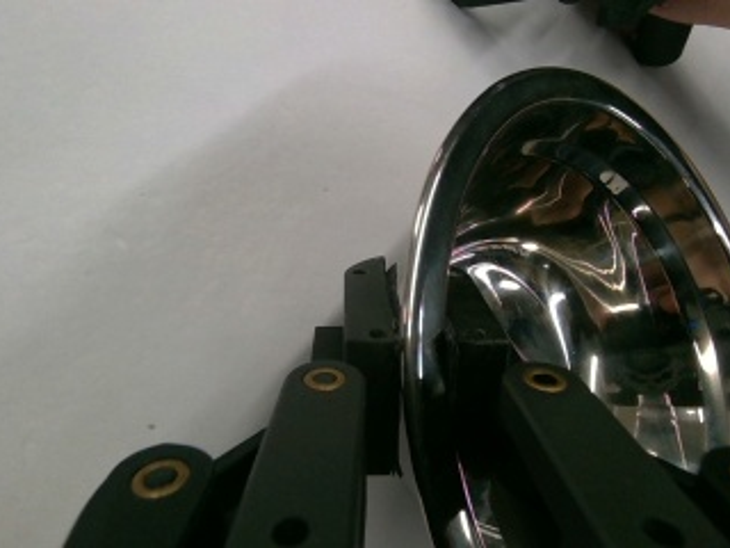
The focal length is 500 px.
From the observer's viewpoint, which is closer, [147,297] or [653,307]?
[147,297]

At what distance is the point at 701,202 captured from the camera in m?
0.165

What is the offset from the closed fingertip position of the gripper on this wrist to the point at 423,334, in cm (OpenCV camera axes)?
(0.1, 0.2, -3.5)

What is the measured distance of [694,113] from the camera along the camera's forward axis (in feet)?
0.908

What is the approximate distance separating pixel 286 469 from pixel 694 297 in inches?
6.52

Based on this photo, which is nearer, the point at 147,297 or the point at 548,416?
the point at 548,416

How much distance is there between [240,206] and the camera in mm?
134

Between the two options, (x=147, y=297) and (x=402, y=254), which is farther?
(x=402, y=254)

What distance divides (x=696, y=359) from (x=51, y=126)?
20.1 centimetres

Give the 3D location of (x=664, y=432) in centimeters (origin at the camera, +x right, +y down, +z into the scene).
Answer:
(9.7, 5.1, 15.9)

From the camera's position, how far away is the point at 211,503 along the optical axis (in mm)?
58

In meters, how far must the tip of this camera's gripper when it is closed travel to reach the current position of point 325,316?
0.031

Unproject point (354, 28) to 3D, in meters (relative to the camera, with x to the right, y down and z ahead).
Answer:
(-0.004, -0.085, 0.171)

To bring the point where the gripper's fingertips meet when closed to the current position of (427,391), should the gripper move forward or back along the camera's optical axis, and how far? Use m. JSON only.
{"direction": "back", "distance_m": 0.037}

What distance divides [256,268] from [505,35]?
156 millimetres

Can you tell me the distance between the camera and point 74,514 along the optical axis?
9.9cm

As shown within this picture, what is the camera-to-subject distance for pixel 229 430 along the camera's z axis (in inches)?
4.62

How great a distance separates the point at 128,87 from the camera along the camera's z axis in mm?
127

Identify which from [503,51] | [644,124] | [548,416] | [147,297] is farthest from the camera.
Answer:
[503,51]

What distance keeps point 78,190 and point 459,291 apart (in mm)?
91

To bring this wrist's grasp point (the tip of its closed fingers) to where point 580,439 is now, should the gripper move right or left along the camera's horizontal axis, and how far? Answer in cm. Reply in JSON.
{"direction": "right", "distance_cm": 1.7}

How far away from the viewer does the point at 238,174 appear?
0.446 feet

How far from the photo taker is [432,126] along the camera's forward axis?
0.177m

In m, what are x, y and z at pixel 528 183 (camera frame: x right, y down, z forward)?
(0.053, -0.029, 0.160)

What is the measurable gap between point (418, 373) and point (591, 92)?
101 millimetres

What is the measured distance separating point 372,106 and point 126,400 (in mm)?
116

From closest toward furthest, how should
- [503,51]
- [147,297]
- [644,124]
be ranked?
[147,297] → [644,124] → [503,51]
